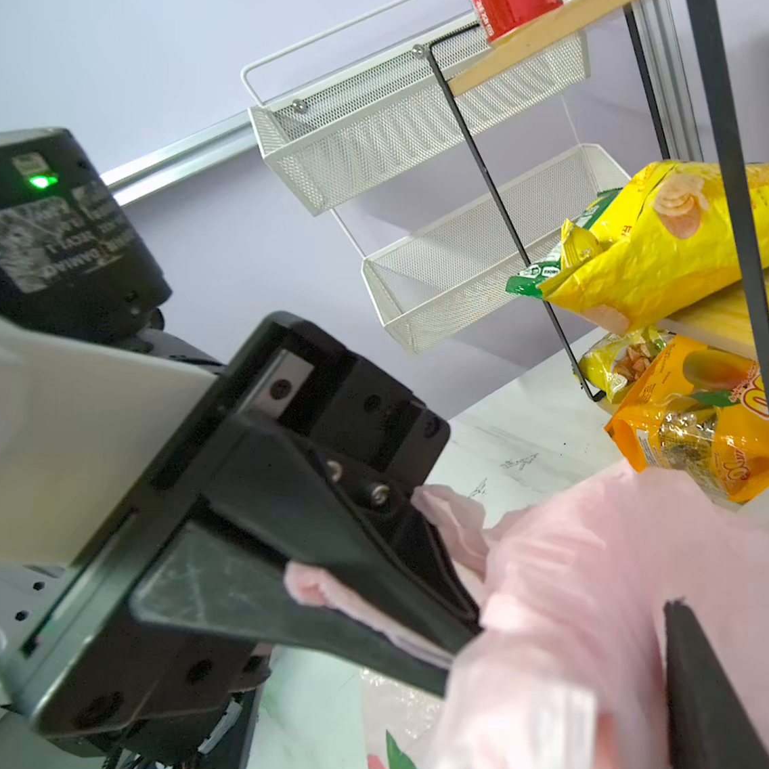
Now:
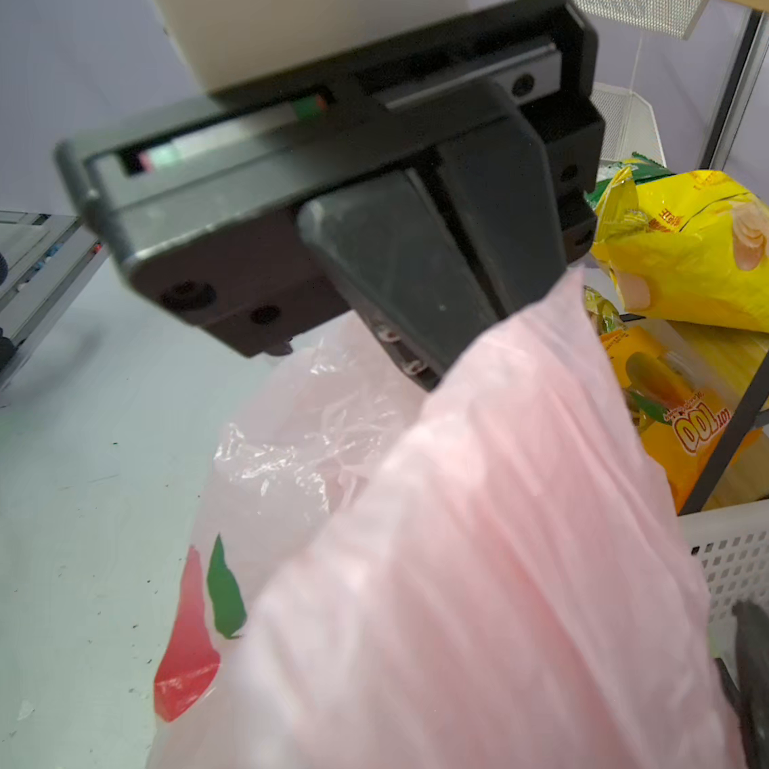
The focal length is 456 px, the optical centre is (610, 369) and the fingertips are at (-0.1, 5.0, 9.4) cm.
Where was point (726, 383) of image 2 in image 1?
[738, 341]
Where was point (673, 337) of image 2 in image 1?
[684, 329]
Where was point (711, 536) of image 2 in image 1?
out of view
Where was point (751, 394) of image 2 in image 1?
[758, 338]
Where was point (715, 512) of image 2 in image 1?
out of view
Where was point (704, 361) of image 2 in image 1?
[721, 333]
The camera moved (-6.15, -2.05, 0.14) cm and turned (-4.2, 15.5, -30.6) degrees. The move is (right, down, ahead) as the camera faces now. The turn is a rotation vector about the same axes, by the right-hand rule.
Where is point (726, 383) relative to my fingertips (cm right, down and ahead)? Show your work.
In image 1: (738, 341)
Lens distortion: small
Corrected for the turn = (738, 341) rotated by (4.2, -15.5, 30.6) degrees = (622, 346)
Parallax in x = 622 - 726 = -104 px
Pixels from centre = 622 - 610 = 12 px
Depth = (focal length × move right - pixels from centre × move ahead) / parallax = (456 × (-6.15) - 12 × 0.14) / (-104) = (-2804.4 - 1.68) / (-104) = -2806.08 / (-104) = 27.0 cm
Right of the camera = (x - centre x) × depth / focal length = (726 - 610) × 27.0 / 456 = 6.9 cm
Down from the camera = (y - centre y) × depth / focal length = (383 - 369) × 27.0 / 456 = 0.8 cm
From the fingertips = (right, down, depth) - fingertips = (6.9, 0.8, 27.0) - (-0.1, 5.0, 9.4) = (7.0, -4.2, 17.6) cm
Would the fingertips close on that exact spot? no
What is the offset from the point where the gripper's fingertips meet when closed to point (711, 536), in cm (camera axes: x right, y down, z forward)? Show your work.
In image 1: out of view, so can't triangulate
Estimated depth ≈ 28.1 cm
Right of the camera ≈ 6.2 cm
Down from the camera ≈ 9.7 cm
From the fingertips = (right, down, depth) - fingertips = (6.2, 9.7, 28.1) - (-0.1, 5.0, 9.4) = (6.3, 4.7, 18.7) cm
Would the fingertips close on that exact spot? no
